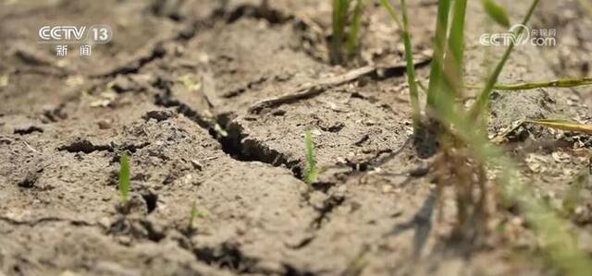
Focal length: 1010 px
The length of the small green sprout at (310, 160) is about 0.024 metres.
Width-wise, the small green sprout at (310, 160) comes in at 0.004 metres.
